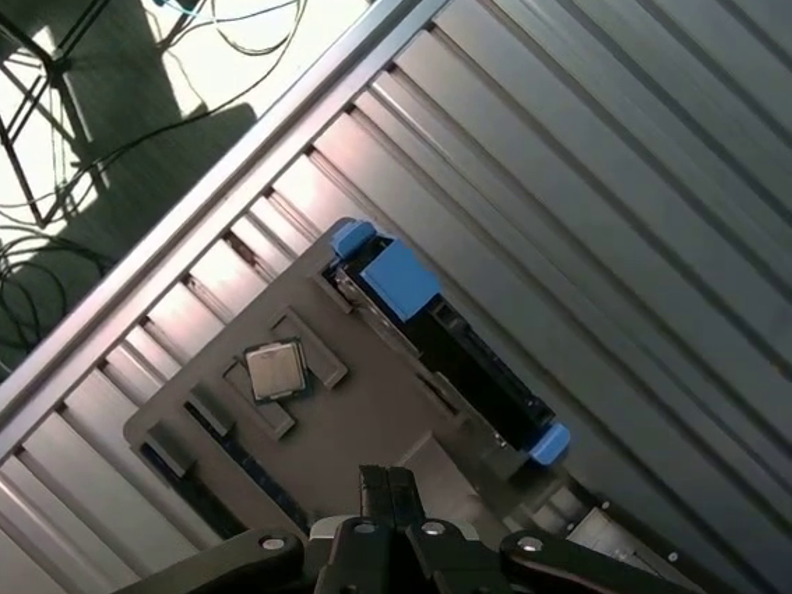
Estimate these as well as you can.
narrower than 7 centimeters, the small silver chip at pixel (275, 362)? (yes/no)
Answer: yes
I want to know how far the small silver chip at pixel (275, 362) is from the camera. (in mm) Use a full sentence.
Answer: The distance between the lens and the small silver chip at pixel (275, 362) is 350 millimeters.
